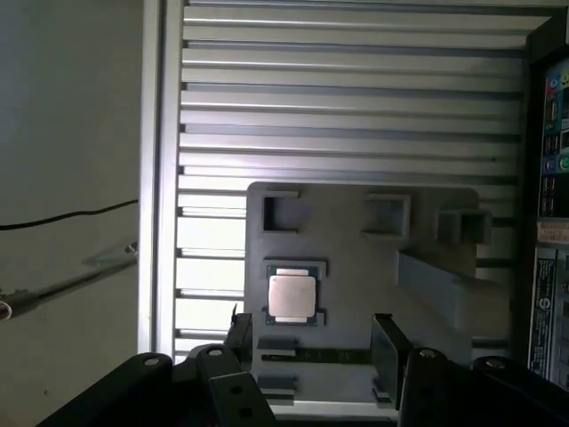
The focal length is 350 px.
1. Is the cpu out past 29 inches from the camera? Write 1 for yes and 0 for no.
0
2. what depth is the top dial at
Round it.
not in the image
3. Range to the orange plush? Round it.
not found
